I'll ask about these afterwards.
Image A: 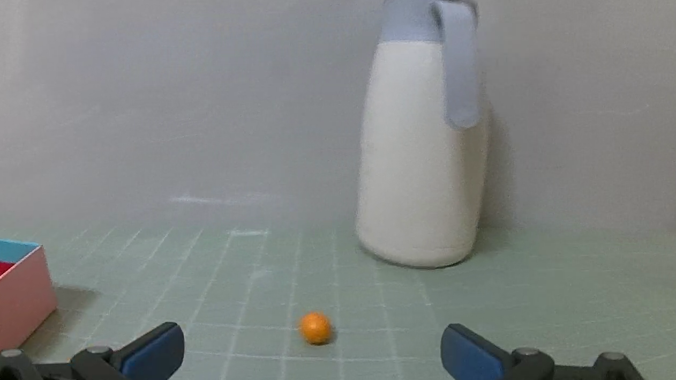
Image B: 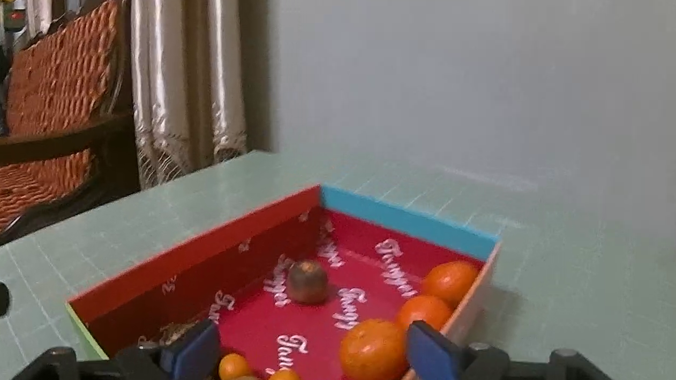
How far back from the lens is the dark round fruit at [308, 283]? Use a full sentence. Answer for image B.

Measured from the camera, the dark round fruit at [308, 283] is 11.2 inches away.

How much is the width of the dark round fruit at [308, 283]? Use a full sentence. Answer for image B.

The physical width of the dark round fruit at [308, 283] comes out to 1.2 inches.

